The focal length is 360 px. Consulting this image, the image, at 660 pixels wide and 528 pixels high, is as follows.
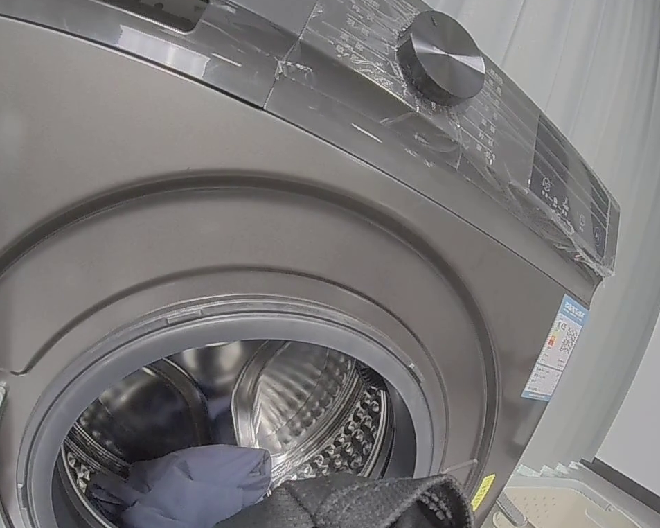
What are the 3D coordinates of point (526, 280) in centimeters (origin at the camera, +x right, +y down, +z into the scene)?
(16.4, 1.1, 27.5)

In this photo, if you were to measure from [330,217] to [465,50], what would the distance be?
0.137m

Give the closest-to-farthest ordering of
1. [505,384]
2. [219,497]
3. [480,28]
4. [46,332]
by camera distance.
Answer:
[46,332]
[505,384]
[219,497]
[480,28]

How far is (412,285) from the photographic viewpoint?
0.241 m

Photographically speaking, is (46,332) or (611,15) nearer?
(46,332)

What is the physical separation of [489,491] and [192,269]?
1.223 feet

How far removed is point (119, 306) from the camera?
177 millimetres

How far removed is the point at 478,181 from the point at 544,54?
43.17 inches

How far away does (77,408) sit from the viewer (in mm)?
168

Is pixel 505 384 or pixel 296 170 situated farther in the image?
pixel 505 384

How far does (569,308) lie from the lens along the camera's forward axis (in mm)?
312

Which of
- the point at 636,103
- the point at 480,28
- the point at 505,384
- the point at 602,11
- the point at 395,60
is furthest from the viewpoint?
the point at 636,103

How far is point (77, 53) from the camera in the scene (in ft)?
0.461

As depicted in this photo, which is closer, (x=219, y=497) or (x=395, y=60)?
(x=395, y=60)

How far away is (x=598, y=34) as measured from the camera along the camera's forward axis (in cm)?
102.6

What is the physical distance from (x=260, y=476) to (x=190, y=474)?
94mm

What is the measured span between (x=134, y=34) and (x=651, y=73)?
82.33 inches

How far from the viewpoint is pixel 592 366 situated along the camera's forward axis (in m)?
1.449

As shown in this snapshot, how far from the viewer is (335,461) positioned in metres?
0.410

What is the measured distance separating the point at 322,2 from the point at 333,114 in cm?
6.3

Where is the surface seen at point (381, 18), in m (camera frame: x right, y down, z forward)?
(0.027, -0.145, 0.190)

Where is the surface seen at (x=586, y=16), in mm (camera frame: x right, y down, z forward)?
(895, -939, 984)

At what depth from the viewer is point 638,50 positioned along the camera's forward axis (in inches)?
45.45
